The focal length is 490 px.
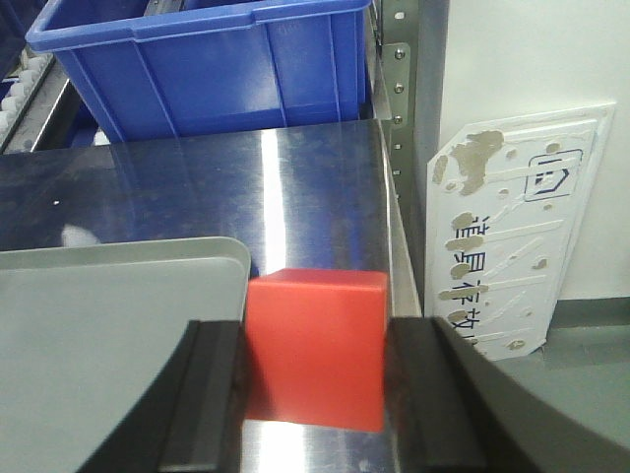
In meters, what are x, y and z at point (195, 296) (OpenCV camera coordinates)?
(-0.096, 0.061, 0.392)

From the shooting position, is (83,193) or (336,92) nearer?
(83,193)

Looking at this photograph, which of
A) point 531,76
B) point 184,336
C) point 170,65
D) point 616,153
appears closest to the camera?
point 184,336

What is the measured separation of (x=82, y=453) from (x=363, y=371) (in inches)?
11.09

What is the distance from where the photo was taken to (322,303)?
0.106 meters

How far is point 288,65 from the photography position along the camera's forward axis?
21.55 inches

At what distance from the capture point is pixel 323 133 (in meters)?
0.561

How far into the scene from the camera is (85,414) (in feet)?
1.080

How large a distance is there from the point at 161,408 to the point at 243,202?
16.11 inches

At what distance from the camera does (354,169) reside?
502mm

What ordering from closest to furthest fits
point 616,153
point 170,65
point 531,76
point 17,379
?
1. point 17,379
2. point 170,65
3. point 531,76
4. point 616,153

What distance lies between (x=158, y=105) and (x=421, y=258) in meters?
0.621

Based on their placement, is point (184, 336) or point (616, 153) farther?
point (616, 153)

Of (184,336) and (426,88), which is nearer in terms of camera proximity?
(184,336)

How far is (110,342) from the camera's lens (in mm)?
369

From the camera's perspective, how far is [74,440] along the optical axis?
317 mm

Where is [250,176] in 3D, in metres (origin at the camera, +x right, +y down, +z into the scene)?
(-0.069, -0.045, 0.516)

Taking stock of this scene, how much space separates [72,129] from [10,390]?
472 mm

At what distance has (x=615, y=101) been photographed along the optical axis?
0.821 m

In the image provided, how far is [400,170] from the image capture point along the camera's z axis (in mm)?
803

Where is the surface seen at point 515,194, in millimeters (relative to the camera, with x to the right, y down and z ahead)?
(372, -47, 915)

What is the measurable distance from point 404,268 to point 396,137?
0.409m

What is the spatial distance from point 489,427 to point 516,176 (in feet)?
2.917
